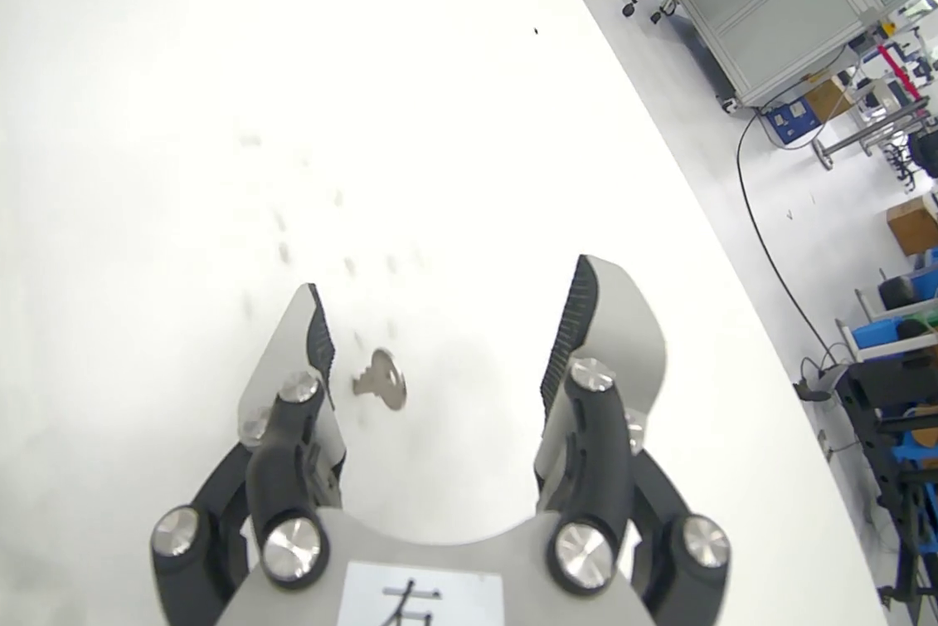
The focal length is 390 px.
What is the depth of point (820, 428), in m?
1.715
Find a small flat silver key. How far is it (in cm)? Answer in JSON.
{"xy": [381, 378], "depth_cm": 15.0}
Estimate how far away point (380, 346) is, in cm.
15.4
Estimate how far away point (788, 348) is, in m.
1.840
